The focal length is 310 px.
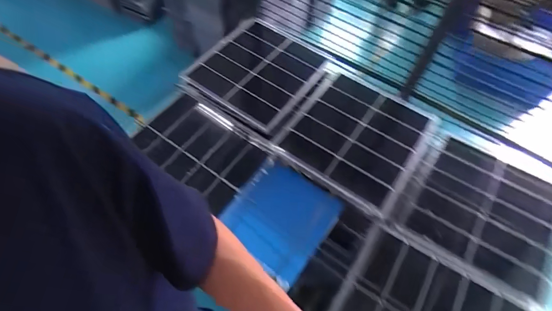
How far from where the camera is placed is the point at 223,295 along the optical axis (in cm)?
39.2

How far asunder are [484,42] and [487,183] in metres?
0.317

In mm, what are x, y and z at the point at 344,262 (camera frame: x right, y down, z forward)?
(166, 261, 765)

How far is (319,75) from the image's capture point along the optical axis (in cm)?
88.5

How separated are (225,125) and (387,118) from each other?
1.350 ft

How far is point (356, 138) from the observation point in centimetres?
77.2

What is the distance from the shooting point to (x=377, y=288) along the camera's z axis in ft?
1.931

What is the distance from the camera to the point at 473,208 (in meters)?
0.680

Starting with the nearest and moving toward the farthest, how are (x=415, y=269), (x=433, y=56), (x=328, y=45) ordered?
(x=415, y=269) → (x=433, y=56) → (x=328, y=45)

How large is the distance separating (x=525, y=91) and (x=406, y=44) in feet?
0.928

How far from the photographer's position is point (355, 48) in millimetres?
896

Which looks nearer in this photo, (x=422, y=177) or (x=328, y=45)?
(x=422, y=177)

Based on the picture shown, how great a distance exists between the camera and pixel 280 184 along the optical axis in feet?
2.403

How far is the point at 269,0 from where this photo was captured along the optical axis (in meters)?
0.973

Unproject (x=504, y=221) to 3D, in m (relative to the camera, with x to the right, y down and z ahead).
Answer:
(0.479, 0.139, 0.659)

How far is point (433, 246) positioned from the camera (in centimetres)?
64.8

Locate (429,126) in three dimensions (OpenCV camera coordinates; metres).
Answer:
(0.386, -0.071, 0.788)

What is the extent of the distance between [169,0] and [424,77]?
1.978m

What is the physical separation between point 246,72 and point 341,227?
1.618ft

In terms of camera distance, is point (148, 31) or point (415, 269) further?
point (148, 31)

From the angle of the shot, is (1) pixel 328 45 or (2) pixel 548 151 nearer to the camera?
(2) pixel 548 151

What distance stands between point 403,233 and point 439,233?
8.6cm

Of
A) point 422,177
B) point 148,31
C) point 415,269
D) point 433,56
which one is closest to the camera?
point 415,269
